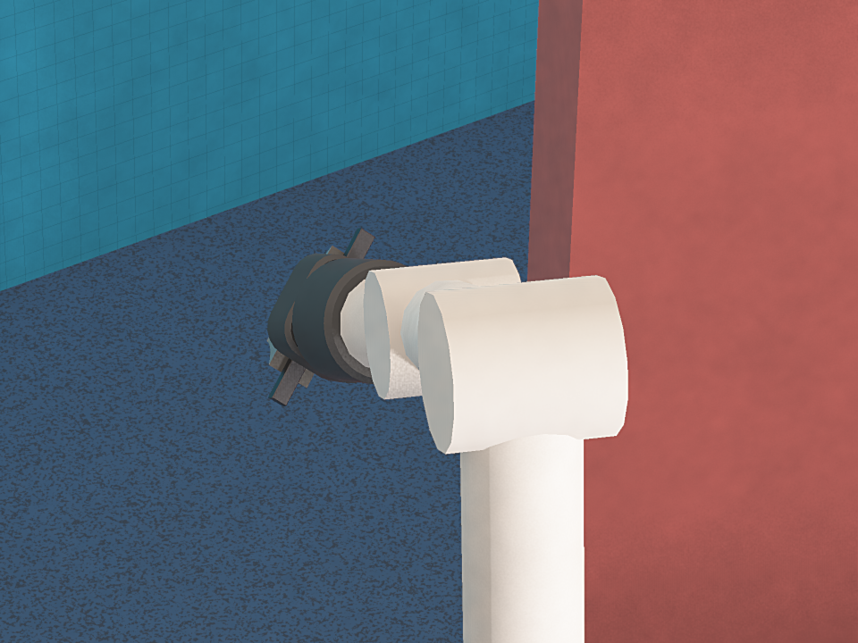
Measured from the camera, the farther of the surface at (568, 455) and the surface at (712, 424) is the surface at (712, 424).
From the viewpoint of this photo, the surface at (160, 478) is 12.4ft away.
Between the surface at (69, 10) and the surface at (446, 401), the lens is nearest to the surface at (446, 401).
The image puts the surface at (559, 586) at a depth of 4.6ft.
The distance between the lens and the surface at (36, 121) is 13.1ft.
